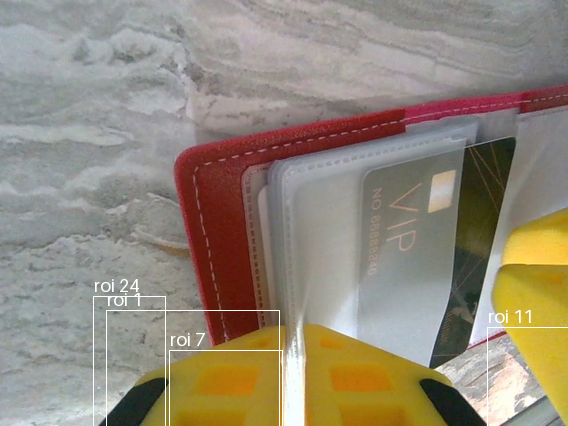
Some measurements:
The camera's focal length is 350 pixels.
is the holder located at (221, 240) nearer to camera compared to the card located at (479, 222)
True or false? true
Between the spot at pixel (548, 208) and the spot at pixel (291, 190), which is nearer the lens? the spot at pixel (291, 190)
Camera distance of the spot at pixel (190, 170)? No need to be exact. 7 cm
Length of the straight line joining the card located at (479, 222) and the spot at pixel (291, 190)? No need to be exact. 7 cm
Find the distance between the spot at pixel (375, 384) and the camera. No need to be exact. 7 cm
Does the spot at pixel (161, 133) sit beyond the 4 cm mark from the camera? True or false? true
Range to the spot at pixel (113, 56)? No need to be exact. 6 cm
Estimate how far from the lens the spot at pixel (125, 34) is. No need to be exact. 6 cm
